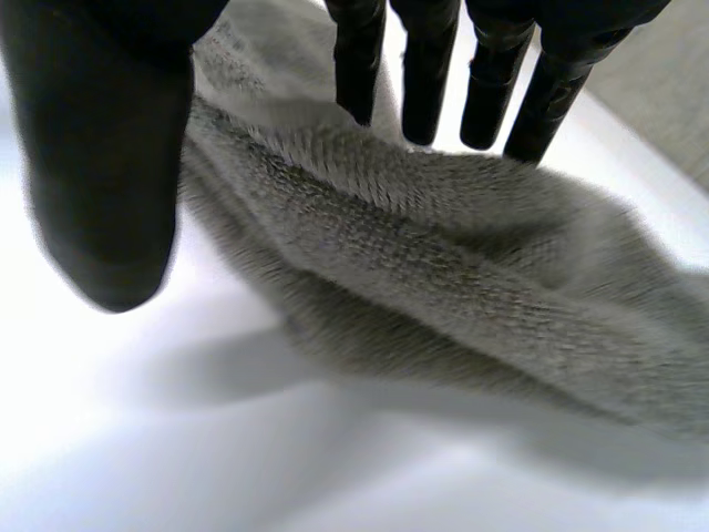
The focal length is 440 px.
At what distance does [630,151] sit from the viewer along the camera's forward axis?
0.576 metres

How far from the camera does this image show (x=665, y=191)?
52.3 cm

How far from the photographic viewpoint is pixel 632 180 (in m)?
0.502

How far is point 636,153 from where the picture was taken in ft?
1.908

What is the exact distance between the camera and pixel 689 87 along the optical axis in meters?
0.589

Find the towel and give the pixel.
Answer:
[443, 255]

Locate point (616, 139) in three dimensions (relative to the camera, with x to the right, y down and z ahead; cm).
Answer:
(36.1, -16.8, 58.8)

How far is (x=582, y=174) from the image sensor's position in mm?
455

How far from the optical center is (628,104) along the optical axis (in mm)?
654

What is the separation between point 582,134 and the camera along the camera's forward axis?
0.540 m

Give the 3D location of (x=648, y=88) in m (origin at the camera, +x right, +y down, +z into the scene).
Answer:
(0.435, -0.254, 0.630)
